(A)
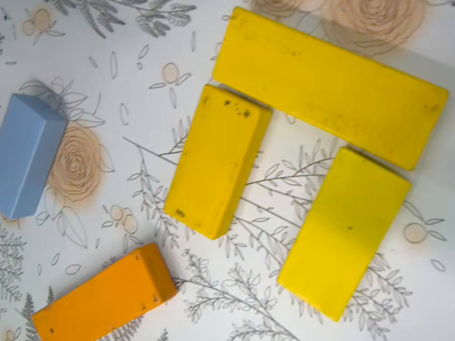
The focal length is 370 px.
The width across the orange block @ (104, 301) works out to 3 cm.
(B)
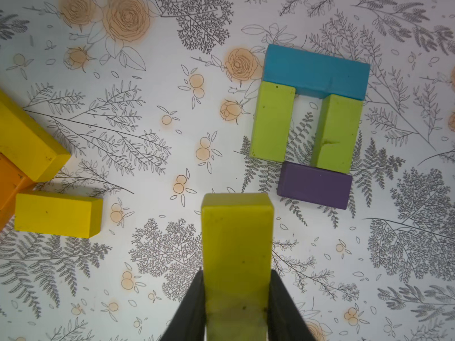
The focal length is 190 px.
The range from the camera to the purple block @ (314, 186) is 17 cm.
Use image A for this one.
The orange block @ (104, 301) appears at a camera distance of 19 cm.
